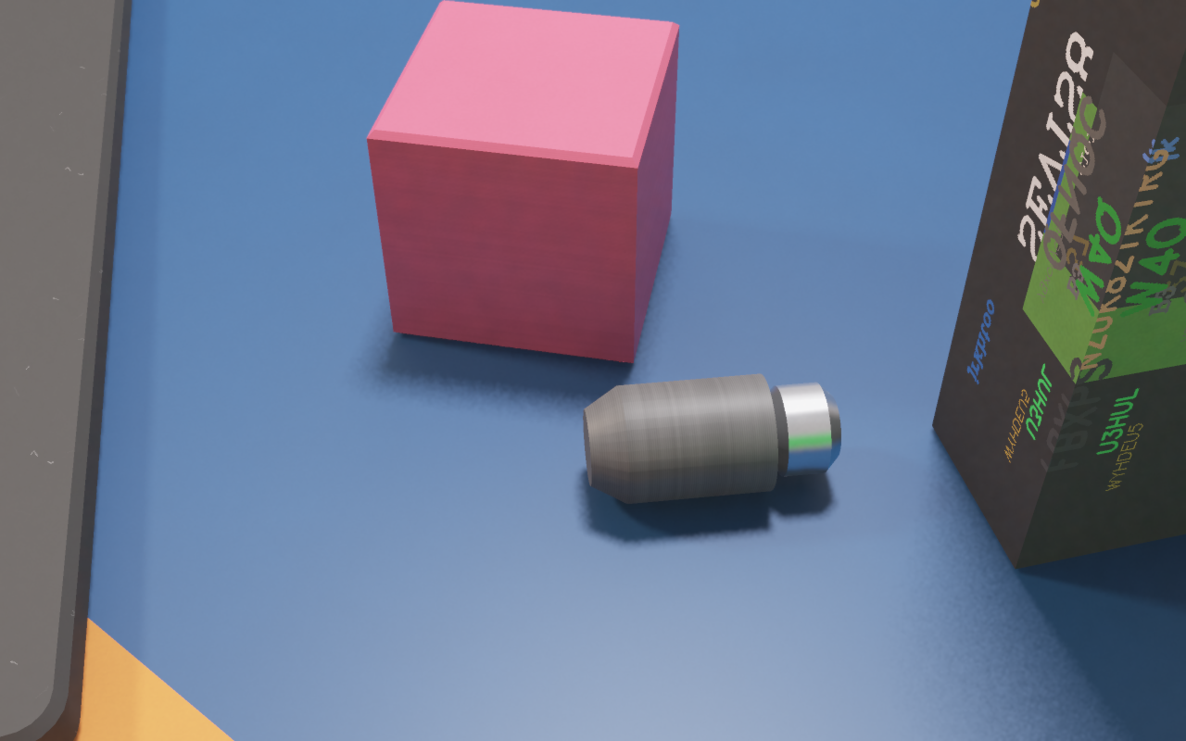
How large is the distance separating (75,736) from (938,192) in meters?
0.240

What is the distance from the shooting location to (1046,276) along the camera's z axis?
0.787 ft

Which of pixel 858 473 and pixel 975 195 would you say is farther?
pixel 975 195

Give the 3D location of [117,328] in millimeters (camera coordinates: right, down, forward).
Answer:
(-110, -10, 324)

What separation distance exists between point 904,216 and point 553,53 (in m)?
0.104

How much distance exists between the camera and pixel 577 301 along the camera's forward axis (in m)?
0.303

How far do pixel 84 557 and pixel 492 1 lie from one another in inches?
9.15

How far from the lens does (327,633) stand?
0.262 m

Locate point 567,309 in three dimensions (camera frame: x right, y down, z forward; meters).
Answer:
(-0.006, -0.013, 0.305)

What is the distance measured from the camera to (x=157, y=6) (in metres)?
0.430

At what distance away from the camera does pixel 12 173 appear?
34.7cm

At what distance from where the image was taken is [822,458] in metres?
0.276

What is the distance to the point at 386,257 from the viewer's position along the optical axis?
305 mm

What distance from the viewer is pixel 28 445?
0.280 m

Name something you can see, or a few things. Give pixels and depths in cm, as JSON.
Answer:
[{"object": "plug", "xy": [707, 437], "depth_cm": 27.0}]

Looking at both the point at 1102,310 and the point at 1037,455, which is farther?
the point at 1037,455
